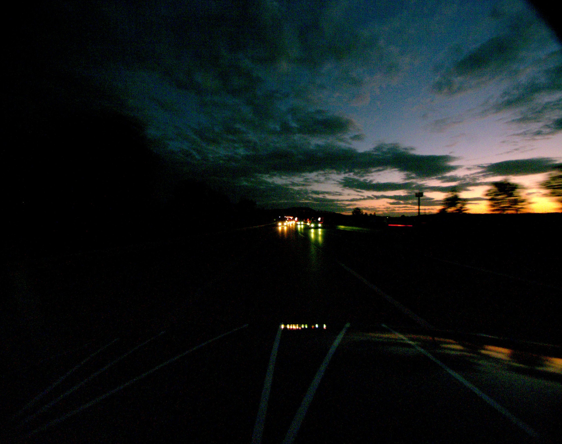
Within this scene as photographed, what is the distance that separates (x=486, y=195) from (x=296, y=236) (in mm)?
32416

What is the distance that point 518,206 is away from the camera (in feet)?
92.2

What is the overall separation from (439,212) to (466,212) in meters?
6.69

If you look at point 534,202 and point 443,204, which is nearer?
point 534,202

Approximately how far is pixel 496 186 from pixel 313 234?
2913 cm

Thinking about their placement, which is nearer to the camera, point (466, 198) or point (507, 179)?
point (507, 179)

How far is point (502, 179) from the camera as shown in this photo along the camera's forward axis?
2940cm

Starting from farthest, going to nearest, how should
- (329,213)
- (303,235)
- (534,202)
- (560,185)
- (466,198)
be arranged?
(329,213), (466,198), (534,202), (560,185), (303,235)

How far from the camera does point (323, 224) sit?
5118 centimetres

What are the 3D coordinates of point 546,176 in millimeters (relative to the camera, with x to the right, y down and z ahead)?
(32642, -5885, 24368)

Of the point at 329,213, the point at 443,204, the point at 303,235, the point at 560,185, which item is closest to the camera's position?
the point at 303,235

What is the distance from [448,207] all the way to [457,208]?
7.34ft

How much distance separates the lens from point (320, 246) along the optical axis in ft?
42.6

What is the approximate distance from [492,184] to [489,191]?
179 centimetres

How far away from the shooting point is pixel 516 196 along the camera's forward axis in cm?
2870

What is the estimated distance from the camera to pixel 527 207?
28298 millimetres

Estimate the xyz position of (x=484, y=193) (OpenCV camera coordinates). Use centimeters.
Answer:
(3178, -484, 3103)

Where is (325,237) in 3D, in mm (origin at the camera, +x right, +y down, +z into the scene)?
(4070, 1299, 18693)

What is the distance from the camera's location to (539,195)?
24.3 m

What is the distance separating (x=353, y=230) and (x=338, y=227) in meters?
7.99

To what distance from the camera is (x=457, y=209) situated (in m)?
38.6

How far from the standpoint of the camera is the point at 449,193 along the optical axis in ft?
125

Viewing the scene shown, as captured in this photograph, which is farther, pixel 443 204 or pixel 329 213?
pixel 329 213
